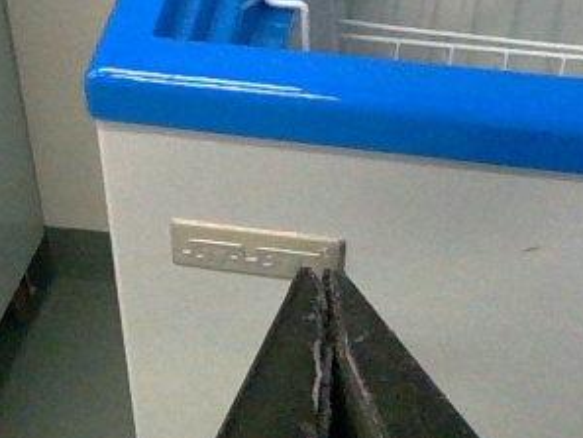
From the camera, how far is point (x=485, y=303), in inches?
approximately 12.6 in
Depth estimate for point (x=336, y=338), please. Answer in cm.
approximately 8.5 cm
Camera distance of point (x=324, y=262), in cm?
approximately 31.8 cm
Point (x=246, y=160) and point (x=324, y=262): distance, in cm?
approximately 5.6 cm
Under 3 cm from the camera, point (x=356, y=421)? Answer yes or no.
no
